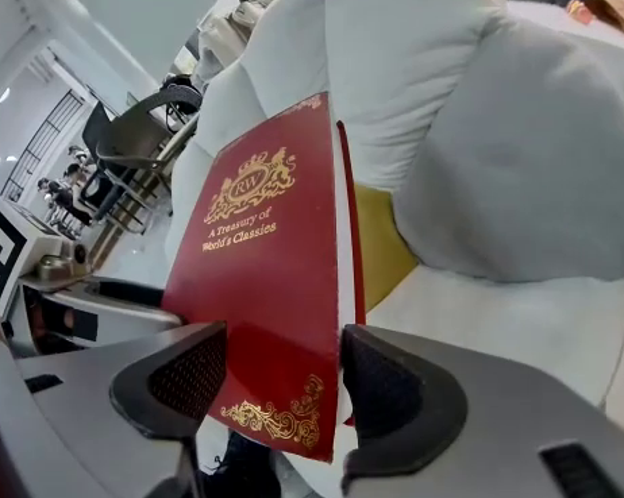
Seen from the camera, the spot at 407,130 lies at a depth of 24.0 centimeters.
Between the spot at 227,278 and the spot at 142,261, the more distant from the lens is the spot at 142,261.
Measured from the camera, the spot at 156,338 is 6.1 centimeters away.
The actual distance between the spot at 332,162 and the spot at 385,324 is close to 24.9 centimeters.
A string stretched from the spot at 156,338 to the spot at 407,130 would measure 32.3 centimeters.
